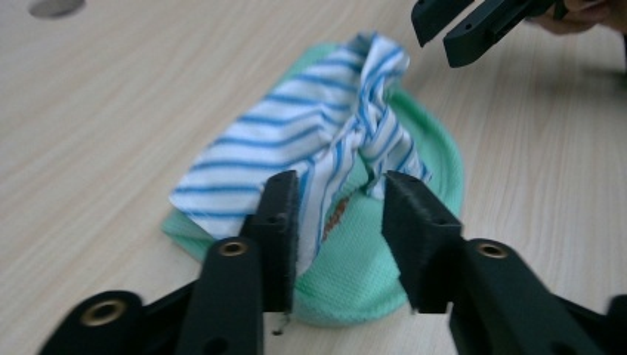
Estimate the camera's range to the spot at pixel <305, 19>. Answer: 31.6 cm
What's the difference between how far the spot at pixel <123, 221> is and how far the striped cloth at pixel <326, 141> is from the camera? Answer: 3.2 cm
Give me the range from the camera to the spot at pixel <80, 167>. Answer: 20.5 cm
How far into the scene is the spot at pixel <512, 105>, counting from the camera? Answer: 25.7 cm
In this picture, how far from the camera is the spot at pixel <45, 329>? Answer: 15.2 cm
